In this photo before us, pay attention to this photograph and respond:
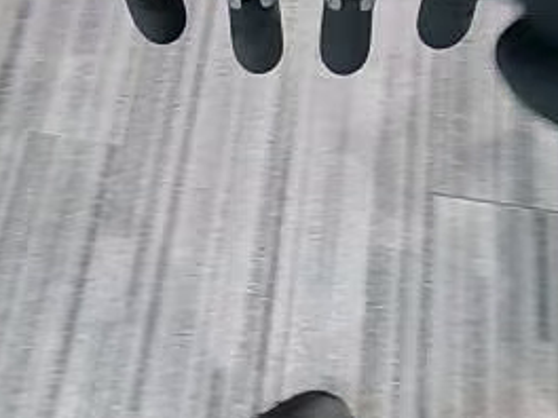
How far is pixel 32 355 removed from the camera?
0.557 metres

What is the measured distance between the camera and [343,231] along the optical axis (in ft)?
1.995

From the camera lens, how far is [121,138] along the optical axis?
2.005ft

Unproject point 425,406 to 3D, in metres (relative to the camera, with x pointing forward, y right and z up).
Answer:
(0.576, 0.126, -0.167)

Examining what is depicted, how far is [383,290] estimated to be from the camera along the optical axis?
597 mm

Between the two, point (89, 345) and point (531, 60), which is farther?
point (89, 345)

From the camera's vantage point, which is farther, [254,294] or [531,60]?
[254,294]

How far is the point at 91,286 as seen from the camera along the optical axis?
57.5 cm

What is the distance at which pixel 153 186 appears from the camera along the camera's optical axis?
1.974 feet

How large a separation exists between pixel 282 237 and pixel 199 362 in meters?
0.126

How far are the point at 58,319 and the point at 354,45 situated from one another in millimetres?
455

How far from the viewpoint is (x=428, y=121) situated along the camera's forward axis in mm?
645

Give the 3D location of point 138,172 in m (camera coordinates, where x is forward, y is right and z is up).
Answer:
(0.604, -0.126, 0.035)

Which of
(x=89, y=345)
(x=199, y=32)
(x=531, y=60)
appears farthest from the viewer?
(x=199, y=32)

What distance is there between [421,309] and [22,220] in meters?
0.356

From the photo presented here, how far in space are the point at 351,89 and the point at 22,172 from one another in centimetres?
31.3

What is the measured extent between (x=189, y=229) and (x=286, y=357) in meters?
0.140

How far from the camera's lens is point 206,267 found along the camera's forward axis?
588mm

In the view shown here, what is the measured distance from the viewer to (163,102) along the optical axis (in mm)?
624

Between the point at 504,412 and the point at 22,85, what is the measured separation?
1.703ft

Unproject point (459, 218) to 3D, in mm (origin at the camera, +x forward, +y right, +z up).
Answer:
(622, 171, -8)

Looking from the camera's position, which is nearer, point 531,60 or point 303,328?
point 531,60

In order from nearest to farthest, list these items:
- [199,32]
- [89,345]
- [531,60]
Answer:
[531,60]
[89,345]
[199,32]
